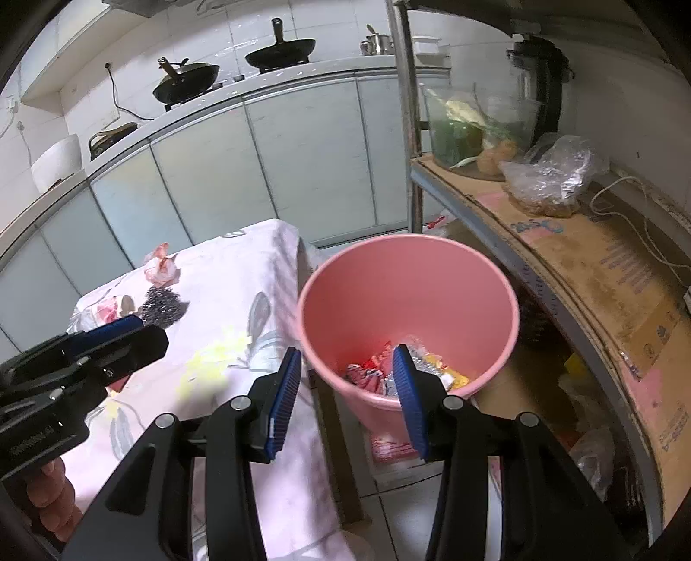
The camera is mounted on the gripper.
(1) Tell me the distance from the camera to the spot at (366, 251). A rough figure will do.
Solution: 13 inches
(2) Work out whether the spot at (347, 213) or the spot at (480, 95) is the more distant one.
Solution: the spot at (347, 213)
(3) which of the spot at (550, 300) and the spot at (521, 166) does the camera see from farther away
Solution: the spot at (521, 166)
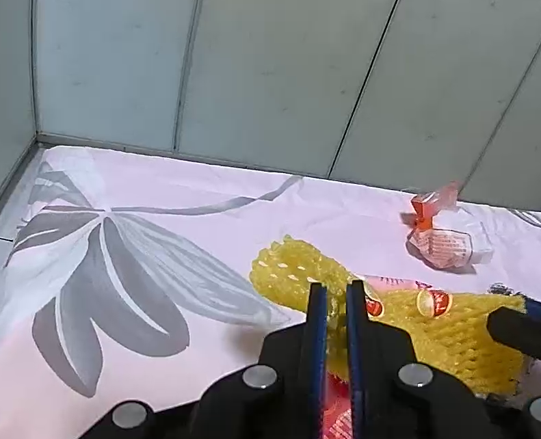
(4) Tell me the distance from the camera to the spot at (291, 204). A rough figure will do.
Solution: 12 inches
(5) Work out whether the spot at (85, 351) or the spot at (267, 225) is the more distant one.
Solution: the spot at (267, 225)
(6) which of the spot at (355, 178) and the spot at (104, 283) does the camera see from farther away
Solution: the spot at (355, 178)
